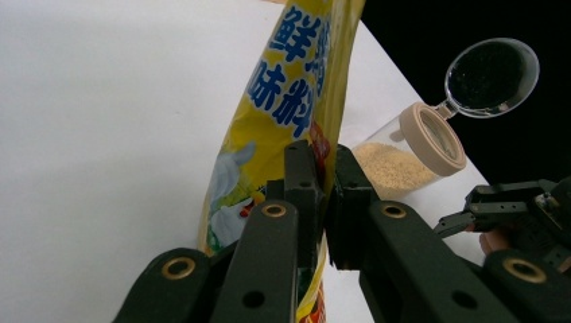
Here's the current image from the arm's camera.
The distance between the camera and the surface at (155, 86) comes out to 0.238 m.
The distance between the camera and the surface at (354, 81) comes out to 0.455 m.
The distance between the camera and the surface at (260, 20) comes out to 0.388 m.
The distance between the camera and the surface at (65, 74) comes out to 0.200 m.
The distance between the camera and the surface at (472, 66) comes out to 0.301 m.
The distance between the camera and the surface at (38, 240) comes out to 0.148 m.
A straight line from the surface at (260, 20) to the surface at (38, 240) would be 0.344 m long.
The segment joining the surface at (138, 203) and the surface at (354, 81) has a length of 0.370 m.
